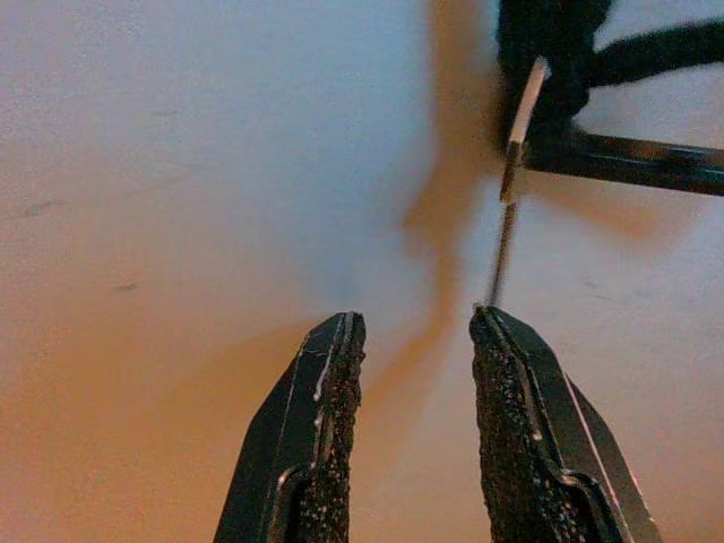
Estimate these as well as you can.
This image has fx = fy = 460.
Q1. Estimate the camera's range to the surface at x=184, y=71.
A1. Approx. 83 millimetres.

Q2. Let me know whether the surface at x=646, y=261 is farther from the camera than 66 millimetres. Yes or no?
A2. Yes.

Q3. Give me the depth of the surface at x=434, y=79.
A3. Approx. 87 millimetres.

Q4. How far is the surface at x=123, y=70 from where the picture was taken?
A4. Approx. 82 millimetres.

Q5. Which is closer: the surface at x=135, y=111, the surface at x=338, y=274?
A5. The surface at x=135, y=111.

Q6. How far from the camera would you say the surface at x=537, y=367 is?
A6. Approx. 78 millimetres.

